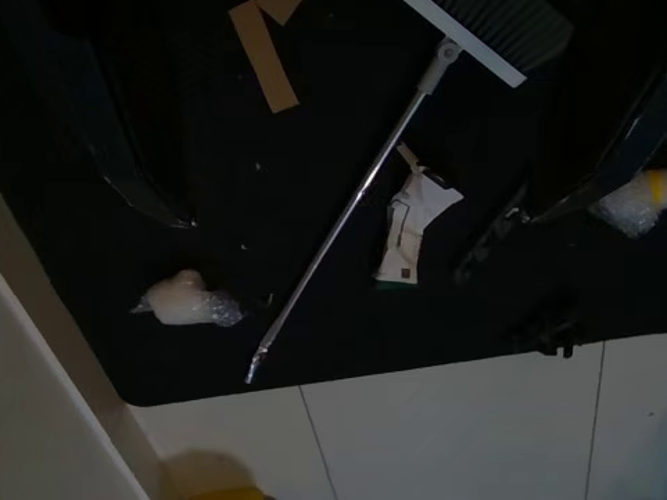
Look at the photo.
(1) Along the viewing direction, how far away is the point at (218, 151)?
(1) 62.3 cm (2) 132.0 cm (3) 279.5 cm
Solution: (1) 62.3 cm
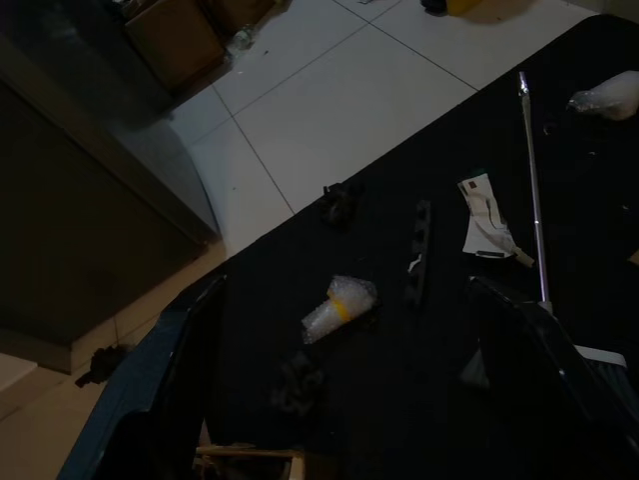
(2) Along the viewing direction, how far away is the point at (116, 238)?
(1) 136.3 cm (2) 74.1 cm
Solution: (2) 74.1 cm
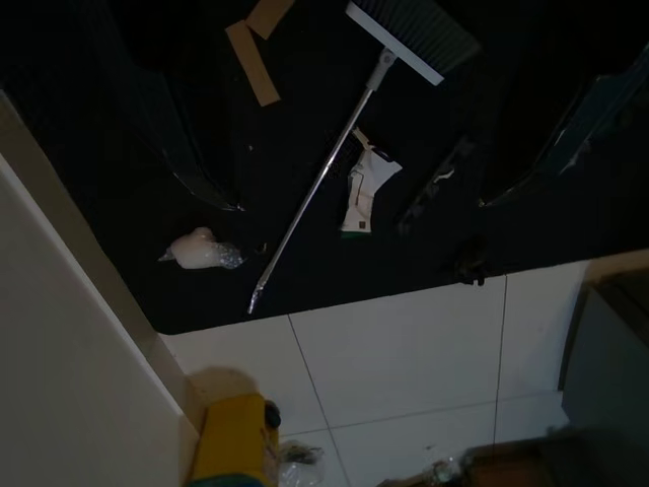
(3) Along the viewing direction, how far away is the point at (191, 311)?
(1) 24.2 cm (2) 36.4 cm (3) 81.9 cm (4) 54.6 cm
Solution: (3) 81.9 cm
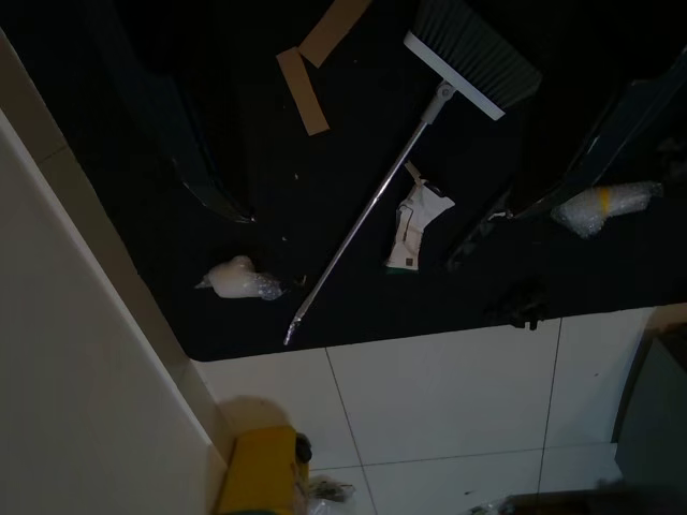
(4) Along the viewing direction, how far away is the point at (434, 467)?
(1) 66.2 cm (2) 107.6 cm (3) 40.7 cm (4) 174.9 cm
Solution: (2) 107.6 cm
